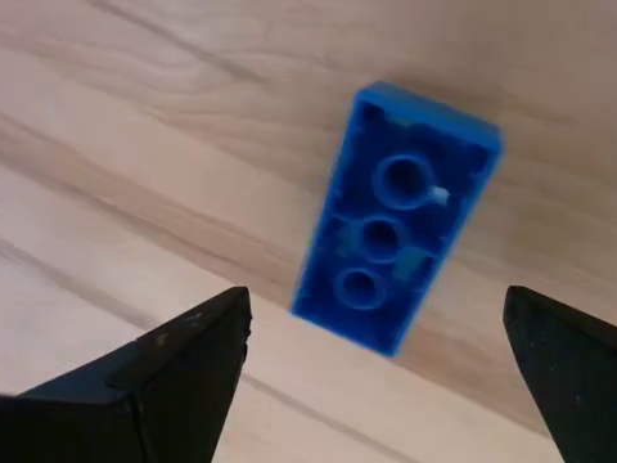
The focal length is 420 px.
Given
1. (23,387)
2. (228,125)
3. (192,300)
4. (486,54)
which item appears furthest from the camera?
(23,387)

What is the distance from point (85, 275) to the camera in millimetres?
181

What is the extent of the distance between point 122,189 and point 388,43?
0.340 ft

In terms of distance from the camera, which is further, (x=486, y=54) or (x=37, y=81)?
(x=37, y=81)

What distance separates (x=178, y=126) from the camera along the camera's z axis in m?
0.132

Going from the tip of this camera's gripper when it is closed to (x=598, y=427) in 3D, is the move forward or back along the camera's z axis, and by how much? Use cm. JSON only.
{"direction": "back", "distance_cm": 3.6}

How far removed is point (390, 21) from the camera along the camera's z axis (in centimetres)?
9.7

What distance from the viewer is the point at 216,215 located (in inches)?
5.56

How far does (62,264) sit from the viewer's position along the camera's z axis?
18.3 cm

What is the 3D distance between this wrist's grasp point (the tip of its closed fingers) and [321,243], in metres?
0.024

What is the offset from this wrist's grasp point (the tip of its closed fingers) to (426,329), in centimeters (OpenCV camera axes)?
(1.8, 1.1, 2.3)

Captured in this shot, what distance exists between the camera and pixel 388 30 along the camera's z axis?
98 millimetres

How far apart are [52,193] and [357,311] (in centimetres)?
12.6

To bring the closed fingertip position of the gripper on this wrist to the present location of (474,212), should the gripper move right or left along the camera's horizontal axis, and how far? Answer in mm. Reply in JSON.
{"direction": "right", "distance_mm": 25}

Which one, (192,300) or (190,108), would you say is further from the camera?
(192,300)

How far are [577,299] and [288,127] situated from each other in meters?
0.093

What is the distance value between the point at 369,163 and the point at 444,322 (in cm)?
5.9

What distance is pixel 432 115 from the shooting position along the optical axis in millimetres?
91

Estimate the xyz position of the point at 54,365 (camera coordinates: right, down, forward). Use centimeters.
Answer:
(-12.9, 6.9, 22.3)

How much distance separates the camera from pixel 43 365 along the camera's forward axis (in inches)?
8.96

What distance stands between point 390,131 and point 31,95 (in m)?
0.125

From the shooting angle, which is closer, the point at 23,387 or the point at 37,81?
the point at 37,81

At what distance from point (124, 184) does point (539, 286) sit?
0.138 m

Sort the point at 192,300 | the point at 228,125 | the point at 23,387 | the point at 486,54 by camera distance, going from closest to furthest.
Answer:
the point at 486,54 < the point at 228,125 < the point at 192,300 < the point at 23,387

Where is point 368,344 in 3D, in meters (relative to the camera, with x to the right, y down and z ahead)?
(0.018, 0.033, 0.119)

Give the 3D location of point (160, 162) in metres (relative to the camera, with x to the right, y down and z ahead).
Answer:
(-0.048, -0.022, 0.141)

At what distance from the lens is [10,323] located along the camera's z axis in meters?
0.219
